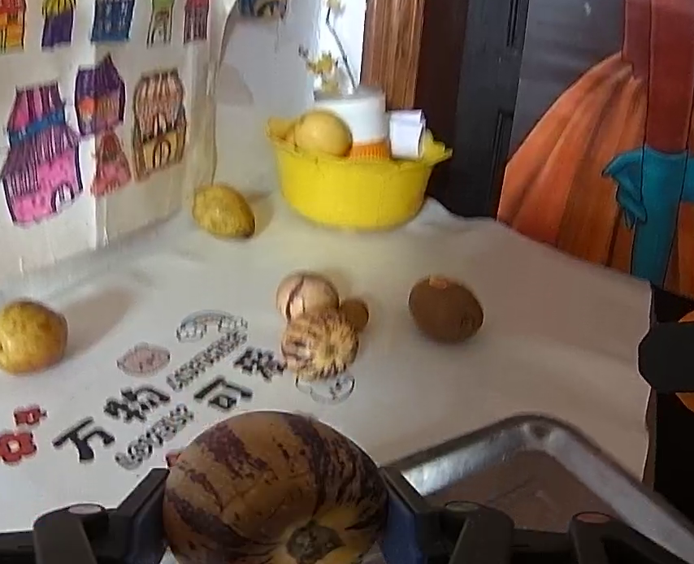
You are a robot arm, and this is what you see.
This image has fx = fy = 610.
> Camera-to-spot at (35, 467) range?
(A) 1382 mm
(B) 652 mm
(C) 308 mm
C
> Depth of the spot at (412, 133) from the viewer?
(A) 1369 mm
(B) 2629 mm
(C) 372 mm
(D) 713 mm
D
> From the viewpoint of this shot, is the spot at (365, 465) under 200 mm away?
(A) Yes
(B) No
A
